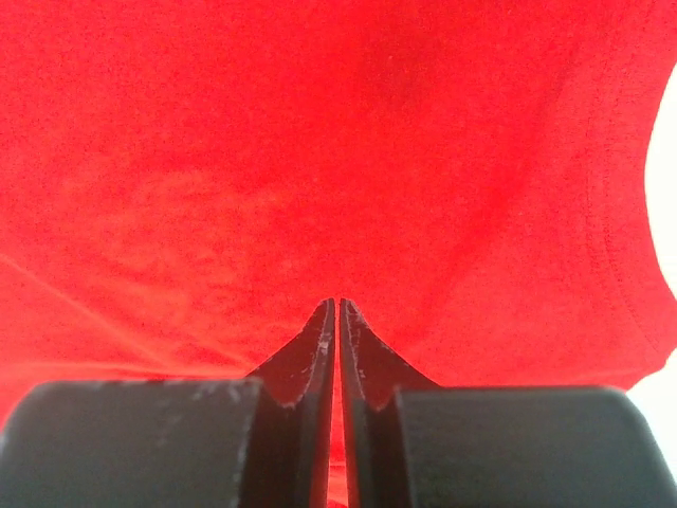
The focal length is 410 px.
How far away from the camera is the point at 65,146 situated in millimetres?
217

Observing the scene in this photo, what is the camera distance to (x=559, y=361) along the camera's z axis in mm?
212

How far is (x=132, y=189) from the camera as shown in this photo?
22.1cm

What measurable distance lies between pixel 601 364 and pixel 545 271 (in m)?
0.062

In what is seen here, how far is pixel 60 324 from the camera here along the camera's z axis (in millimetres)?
289

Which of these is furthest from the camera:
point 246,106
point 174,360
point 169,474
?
point 174,360

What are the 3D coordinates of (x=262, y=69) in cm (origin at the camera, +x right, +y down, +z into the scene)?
(-3.3, -8.2, 17.7)

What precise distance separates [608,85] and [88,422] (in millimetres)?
185

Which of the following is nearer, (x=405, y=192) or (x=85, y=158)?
(x=405, y=192)

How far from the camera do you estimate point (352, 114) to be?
0.582 feet

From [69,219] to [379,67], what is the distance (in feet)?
0.651

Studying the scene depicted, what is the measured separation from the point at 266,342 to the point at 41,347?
186 millimetres

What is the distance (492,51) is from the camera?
0.155m

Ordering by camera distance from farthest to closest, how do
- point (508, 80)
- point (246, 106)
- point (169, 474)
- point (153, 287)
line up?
point (153, 287)
point (246, 106)
point (508, 80)
point (169, 474)

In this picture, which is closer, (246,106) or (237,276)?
(246,106)

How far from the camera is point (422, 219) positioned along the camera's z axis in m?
0.194

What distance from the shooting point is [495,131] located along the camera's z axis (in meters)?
0.168

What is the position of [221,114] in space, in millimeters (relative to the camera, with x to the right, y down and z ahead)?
(-55, -67, 191)

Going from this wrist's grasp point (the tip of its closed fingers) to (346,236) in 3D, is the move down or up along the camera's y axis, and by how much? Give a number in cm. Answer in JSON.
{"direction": "up", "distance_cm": 2.9}

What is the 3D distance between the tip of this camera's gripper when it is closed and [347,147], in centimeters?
7.6

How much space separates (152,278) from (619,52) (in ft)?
0.827

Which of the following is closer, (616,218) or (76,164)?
(616,218)

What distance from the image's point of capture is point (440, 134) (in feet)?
0.569

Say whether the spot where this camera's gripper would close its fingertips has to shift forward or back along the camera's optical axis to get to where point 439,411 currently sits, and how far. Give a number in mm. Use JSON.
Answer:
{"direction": "back", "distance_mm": 117}

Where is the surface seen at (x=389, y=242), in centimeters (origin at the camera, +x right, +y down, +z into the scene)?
(2.5, -0.8, 20.3)

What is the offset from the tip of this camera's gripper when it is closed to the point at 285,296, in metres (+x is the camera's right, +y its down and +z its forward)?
(-0.029, 0.003, 0.084)

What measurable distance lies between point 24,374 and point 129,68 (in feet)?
0.909
